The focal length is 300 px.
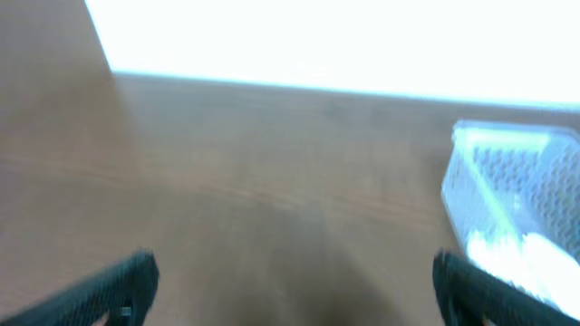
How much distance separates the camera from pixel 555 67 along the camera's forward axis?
51.3 cm

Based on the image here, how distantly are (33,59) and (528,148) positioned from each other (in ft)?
2.536

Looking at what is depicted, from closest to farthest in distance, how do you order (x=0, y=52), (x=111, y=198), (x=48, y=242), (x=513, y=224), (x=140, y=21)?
(x=48, y=242)
(x=513, y=224)
(x=111, y=198)
(x=0, y=52)
(x=140, y=21)

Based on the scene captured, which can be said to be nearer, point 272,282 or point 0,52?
point 272,282

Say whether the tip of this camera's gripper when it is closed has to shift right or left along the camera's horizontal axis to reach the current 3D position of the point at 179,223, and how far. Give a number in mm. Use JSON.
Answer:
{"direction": "left", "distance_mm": 127}

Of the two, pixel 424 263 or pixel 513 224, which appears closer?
pixel 424 263

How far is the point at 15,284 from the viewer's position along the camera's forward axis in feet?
0.899

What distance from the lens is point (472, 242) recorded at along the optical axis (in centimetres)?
28.7

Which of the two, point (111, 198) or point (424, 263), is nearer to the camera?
point (424, 263)

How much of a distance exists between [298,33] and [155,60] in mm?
329

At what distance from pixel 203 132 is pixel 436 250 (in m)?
0.373

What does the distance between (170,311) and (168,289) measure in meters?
0.023

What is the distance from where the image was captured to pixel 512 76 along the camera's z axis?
53.4cm

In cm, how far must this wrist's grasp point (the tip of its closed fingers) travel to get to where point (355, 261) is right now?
22.3

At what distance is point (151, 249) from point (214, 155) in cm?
16.8

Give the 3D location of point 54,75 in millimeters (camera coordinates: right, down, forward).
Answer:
(-459, -170, 563)

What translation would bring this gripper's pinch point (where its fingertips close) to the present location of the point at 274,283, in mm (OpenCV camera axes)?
(-16, 80, 183)

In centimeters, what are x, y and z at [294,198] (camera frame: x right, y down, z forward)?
(0.3, 4.4, 36.7)

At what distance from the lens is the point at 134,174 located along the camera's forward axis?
399 mm

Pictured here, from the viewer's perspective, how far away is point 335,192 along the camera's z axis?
376 millimetres

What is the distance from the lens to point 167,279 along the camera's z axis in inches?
11.06

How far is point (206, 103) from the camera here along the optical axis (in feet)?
1.848

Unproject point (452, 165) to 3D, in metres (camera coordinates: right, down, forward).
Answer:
(0.184, 0.002, 0.335)

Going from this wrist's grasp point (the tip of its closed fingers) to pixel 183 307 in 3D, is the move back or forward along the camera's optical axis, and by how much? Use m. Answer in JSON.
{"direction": "forward", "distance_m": 0.165}

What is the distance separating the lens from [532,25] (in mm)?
482

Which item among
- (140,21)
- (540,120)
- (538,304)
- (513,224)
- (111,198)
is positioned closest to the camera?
(538,304)

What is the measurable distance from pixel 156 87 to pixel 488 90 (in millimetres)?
668
